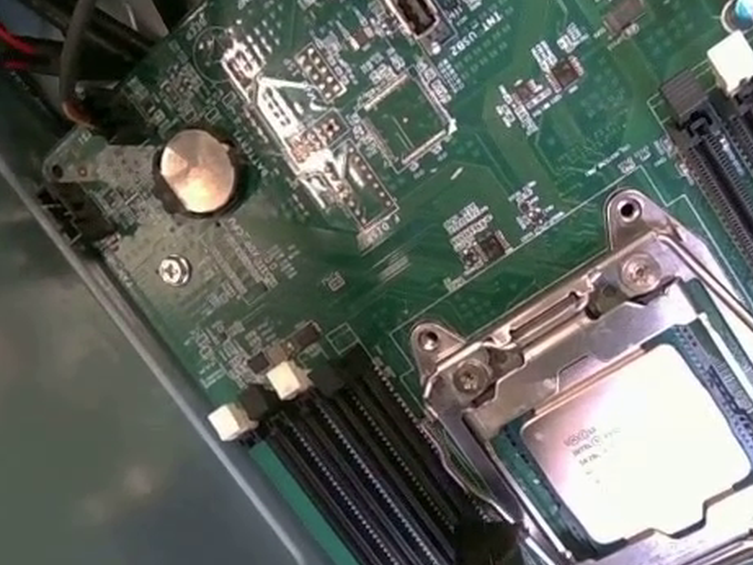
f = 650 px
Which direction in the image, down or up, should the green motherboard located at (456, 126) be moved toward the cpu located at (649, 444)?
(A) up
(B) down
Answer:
B
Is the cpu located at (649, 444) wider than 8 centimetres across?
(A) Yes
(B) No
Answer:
B
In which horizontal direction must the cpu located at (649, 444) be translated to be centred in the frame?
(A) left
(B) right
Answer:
A
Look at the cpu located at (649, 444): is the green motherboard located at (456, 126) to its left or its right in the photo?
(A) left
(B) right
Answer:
A
